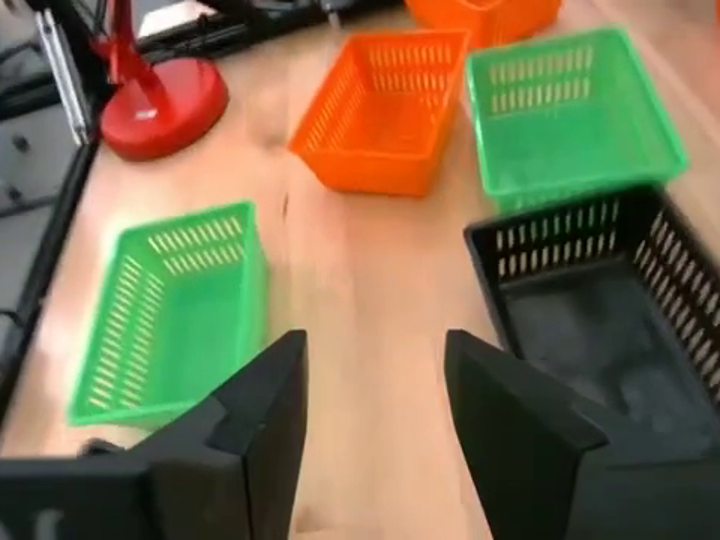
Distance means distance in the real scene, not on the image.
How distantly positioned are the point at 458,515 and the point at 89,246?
38.8 cm

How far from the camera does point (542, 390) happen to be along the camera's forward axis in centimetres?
7.5

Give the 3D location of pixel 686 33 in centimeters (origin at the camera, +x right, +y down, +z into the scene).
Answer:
(28.5, -20.7, 42.9)

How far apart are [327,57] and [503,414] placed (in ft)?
1.735

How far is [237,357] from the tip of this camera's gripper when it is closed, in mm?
199

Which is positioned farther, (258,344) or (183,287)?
(183,287)

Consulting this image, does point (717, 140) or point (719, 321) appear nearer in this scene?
point (719, 321)

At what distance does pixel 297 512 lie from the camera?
266 millimetres

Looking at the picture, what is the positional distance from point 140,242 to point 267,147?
0.165 meters

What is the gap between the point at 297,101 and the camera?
500 mm

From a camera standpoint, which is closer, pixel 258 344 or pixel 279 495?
pixel 279 495

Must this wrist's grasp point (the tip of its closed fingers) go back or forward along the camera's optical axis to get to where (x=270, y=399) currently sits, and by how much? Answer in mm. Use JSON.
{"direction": "back", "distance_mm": 40}

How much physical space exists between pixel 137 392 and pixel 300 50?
16.66 inches

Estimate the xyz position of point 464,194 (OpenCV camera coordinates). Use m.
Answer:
(0.081, -0.059, 0.378)

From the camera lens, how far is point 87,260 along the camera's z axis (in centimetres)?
42.8

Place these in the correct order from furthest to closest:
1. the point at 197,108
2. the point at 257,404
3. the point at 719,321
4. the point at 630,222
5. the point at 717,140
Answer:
the point at 197,108, the point at 717,140, the point at 630,222, the point at 719,321, the point at 257,404

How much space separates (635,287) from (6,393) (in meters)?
0.455

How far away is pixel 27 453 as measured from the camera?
324 millimetres

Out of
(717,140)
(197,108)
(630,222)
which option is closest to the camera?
(630,222)

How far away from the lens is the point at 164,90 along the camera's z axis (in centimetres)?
52.2

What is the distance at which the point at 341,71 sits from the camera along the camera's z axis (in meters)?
0.433

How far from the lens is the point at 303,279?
0.362m

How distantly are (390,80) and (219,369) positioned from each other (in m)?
0.309

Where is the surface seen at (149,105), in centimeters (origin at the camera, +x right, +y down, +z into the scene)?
(-23.0, -17.9, 51.1)

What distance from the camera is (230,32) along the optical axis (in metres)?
0.583

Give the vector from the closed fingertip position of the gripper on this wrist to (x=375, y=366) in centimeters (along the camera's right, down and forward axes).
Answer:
(0.4, 4.3, 19.9)

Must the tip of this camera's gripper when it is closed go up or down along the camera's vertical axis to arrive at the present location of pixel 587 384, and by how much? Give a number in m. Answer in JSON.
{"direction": "down", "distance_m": 0.046}
